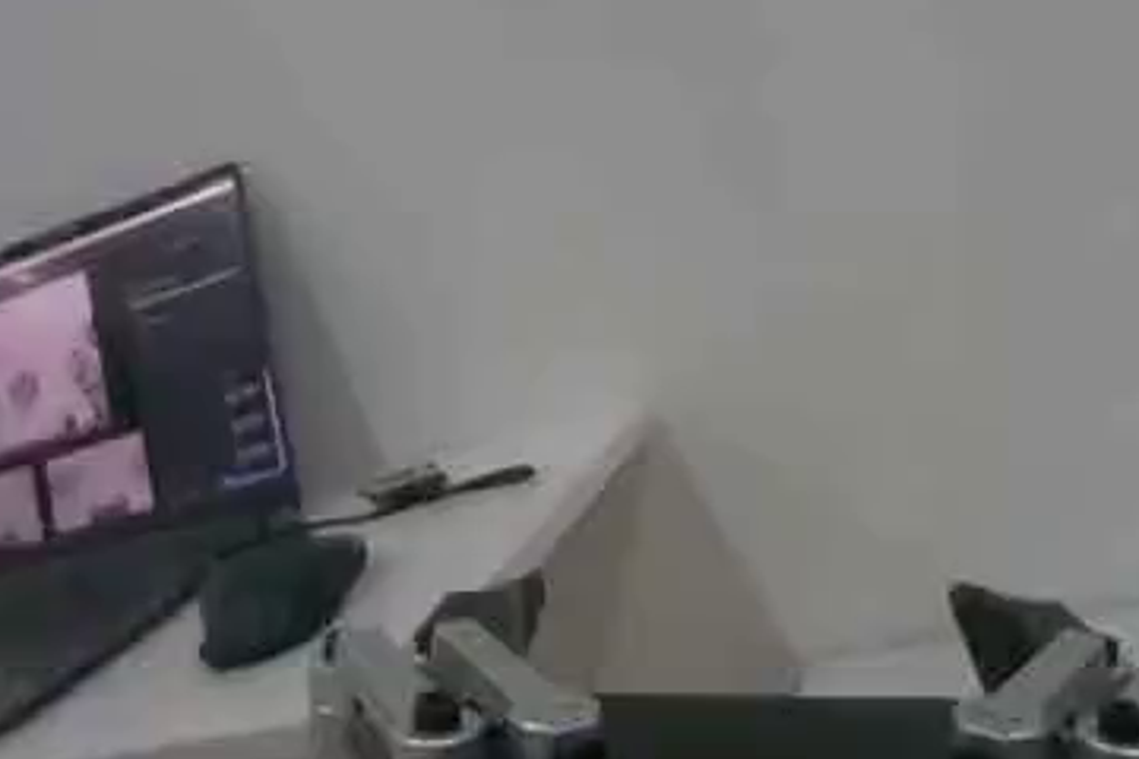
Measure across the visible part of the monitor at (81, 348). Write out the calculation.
Actual size ≈ 24.0 cm
Edge pixels: (57, 231), (119, 531)
Size in pixels = √((119 - 57)² + (531 - 231)²) = 306 px
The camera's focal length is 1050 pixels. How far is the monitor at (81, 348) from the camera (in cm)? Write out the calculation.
Depth = focal length × actual size / size in pixels = 1050 × 24.0 / 306 = 82.4 cm
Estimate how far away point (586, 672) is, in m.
0.786
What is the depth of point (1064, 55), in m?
0.600
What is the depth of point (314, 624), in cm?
49.0
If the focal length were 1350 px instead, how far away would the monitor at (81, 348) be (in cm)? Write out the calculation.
Depth = focal length × actual size / size in pixels = 1350 × 24.0 / 306 = 105.9 cm
